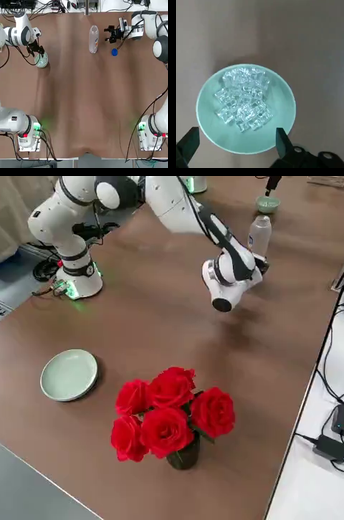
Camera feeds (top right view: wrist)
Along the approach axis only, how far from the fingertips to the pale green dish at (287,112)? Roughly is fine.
4 cm
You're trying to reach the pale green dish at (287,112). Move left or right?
right
